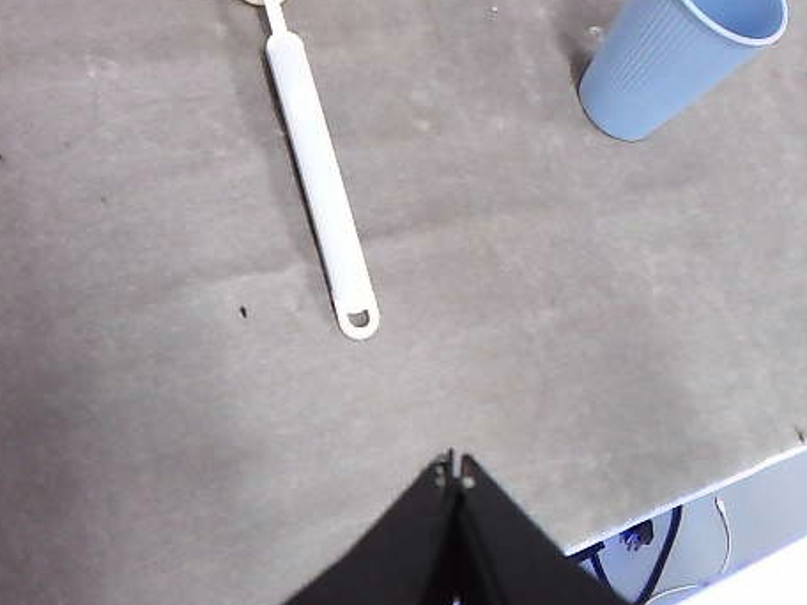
With respect to the gripper, is the slim grey handle at [315, 170] located on the left or on the right?
That's left.

How far away along the pointing direction is the slim grey handle at [315, 170] from the gripper fingertips, in centimeters?
Approximately 27.6 cm.

wrist cam: the slim grey handle at [315, 170] above or below the jaws' center line, how far
(in centimeters)
Moving 0.3 cm up aligns it.

